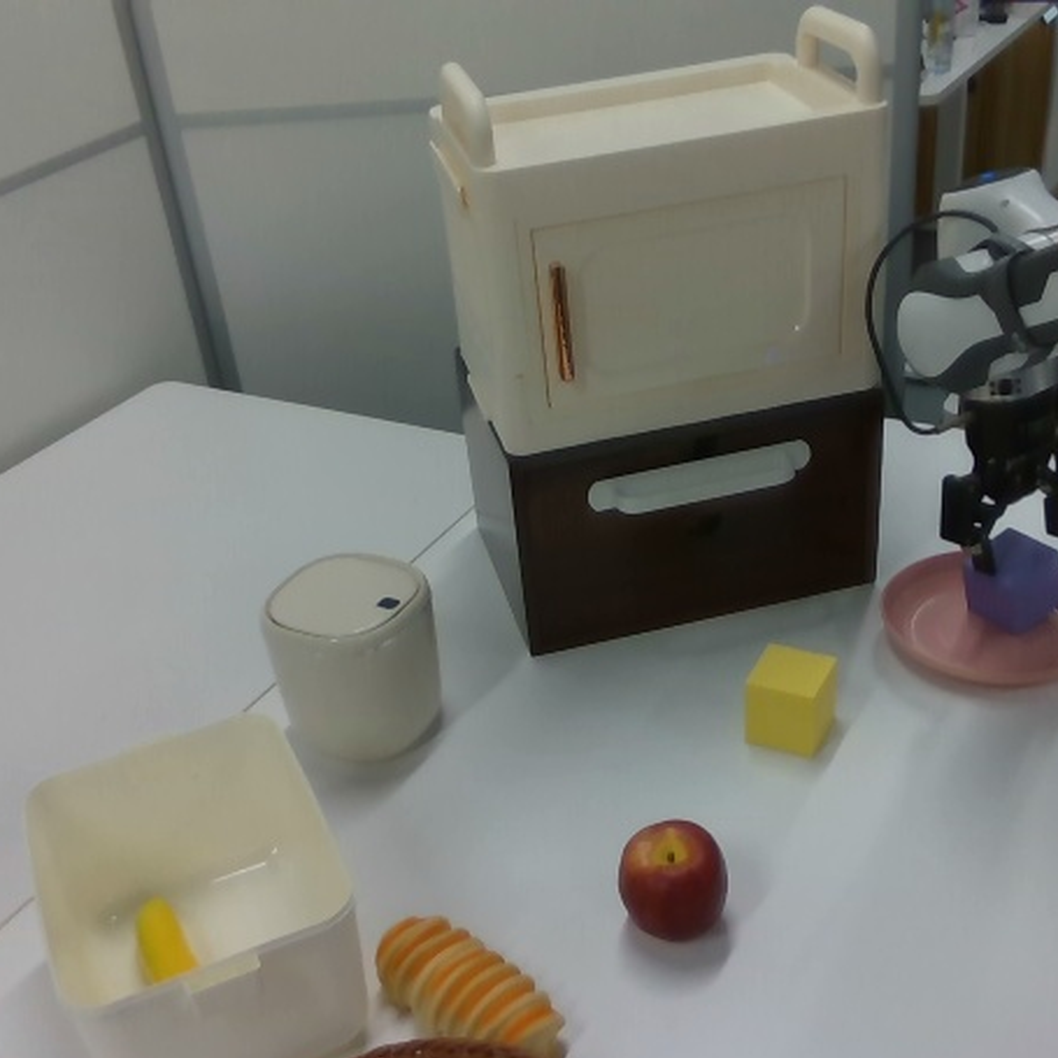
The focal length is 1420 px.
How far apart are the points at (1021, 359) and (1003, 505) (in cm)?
20.3
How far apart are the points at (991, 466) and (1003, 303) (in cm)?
27.3
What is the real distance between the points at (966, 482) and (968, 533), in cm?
4.6
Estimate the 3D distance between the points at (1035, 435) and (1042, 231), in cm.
19.5
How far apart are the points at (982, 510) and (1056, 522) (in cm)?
9.8
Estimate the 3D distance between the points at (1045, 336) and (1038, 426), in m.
0.26
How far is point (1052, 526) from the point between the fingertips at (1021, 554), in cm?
4.5
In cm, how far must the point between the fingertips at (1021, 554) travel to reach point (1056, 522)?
4.6
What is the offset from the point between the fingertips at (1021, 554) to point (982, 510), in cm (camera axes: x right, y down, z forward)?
-4.8, -3.9, -4.2
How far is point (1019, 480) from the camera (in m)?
1.23
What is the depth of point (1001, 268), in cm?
97.4
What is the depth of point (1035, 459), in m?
1.25
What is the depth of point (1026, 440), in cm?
120.1
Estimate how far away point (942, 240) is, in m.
1.15
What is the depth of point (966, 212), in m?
1.12
